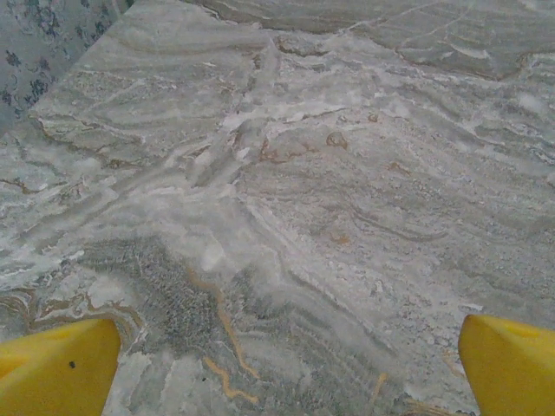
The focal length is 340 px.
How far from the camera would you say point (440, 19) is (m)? 0.314 meters
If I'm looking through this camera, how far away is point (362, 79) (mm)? 261 millimeters
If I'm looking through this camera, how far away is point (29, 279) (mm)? 171 millimeters
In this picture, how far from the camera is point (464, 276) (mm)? 161 millimeters
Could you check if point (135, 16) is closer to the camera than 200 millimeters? nope
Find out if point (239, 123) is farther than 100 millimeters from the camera yep
